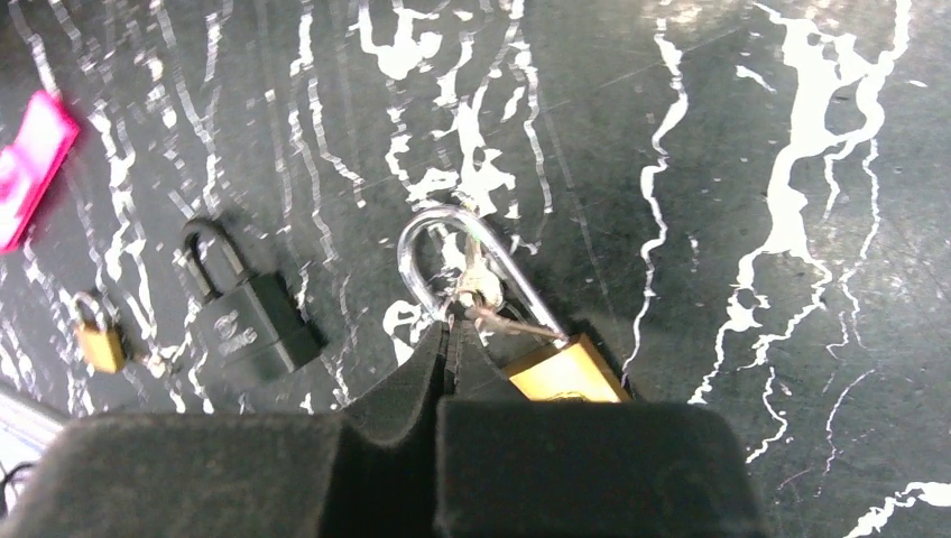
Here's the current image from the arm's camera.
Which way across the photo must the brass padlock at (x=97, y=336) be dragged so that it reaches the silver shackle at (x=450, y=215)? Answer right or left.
Right
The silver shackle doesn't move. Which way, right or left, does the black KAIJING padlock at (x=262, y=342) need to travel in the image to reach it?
Right
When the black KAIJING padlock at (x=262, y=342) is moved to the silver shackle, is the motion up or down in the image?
Up
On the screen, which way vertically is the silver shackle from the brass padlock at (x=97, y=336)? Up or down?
Up
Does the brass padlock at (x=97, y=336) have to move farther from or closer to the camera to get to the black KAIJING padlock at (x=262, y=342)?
Closer
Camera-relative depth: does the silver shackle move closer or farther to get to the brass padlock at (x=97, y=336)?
Farther
